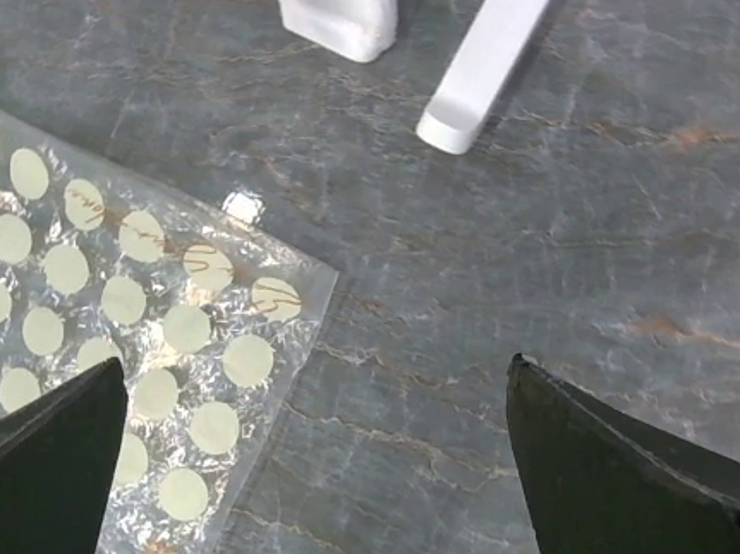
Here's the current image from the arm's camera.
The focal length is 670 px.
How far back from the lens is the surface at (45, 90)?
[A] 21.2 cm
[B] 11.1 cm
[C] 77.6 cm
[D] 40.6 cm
D
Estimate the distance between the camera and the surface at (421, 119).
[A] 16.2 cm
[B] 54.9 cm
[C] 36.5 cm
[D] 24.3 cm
C
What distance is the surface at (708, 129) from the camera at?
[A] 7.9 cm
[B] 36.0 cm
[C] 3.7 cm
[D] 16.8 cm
B
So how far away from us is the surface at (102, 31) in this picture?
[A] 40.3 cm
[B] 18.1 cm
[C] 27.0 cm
A
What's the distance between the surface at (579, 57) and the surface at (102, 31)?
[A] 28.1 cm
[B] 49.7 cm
A
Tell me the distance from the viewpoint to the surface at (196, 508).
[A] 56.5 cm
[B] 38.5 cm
B
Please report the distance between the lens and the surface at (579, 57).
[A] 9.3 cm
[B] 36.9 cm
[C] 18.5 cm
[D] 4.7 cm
B
